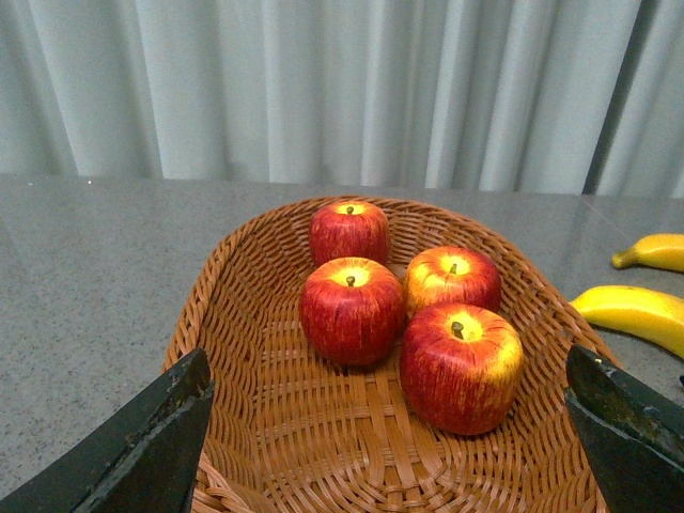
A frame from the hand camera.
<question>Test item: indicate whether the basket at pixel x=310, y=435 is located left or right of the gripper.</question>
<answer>Left.</answer>
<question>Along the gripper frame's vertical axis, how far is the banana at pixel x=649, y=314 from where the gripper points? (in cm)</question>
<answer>13.3 cm down.</answer>
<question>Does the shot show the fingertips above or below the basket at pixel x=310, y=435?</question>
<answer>Above.</answer>
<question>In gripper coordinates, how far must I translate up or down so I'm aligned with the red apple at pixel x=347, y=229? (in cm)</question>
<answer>7.7 cm down.</answer>
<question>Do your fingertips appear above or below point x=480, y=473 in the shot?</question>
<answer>Above.</answer>
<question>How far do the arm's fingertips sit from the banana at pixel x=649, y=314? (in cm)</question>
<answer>Around 33.1 cm.</answer>
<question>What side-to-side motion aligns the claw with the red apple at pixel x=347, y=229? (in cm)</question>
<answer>0.4 cm left.</answer>
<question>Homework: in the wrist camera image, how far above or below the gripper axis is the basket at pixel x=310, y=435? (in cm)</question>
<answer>13.7 cm down.</answer>
